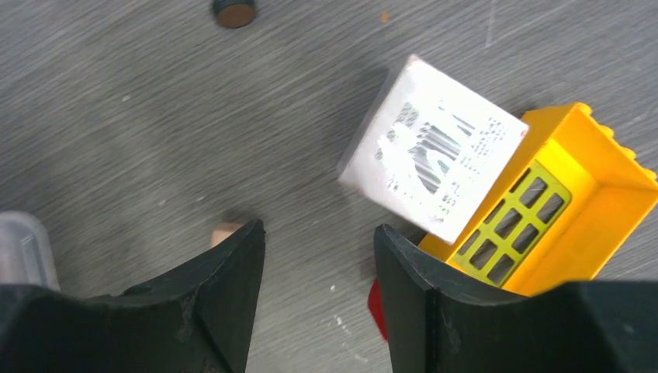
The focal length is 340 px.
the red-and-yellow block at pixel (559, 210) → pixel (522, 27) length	100 mm.
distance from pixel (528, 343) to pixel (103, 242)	211 mm.
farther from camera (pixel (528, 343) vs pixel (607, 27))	Pixel (607, 27).
